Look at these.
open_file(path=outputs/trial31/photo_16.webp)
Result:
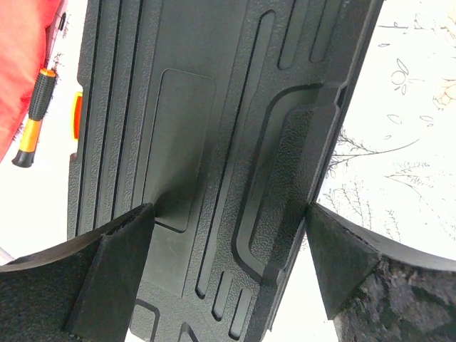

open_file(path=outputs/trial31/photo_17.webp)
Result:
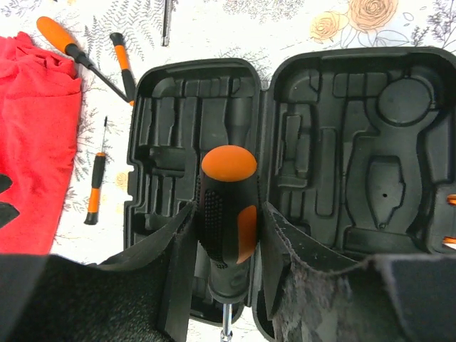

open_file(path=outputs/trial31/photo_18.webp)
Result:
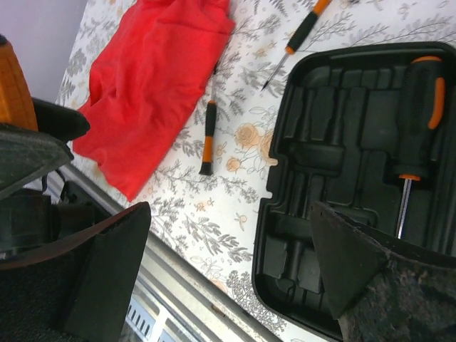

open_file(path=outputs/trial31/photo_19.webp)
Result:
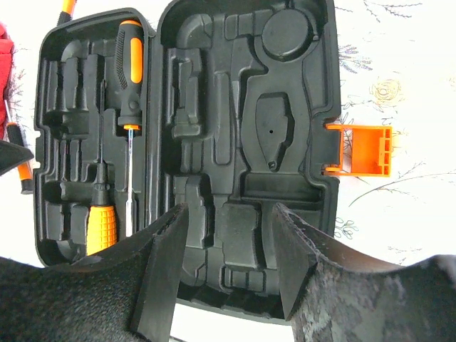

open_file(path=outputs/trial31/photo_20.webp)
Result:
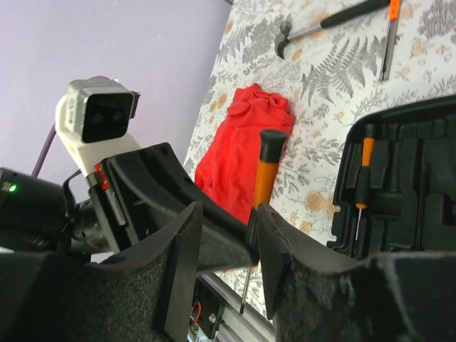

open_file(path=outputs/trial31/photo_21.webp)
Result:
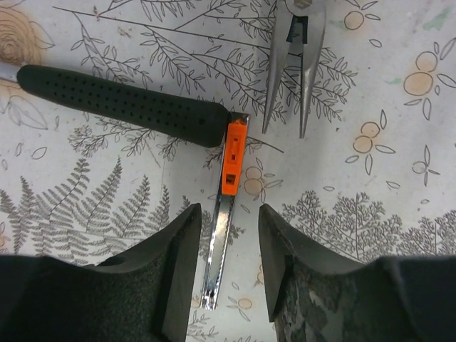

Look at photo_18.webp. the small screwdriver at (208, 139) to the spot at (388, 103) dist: 198 mm
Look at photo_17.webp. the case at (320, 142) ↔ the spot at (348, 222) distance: 73 mm
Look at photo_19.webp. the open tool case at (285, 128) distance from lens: 207 mm
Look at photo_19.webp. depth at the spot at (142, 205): 254 mm
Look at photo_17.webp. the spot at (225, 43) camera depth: 296 mm
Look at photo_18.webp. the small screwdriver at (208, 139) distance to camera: 348 mm
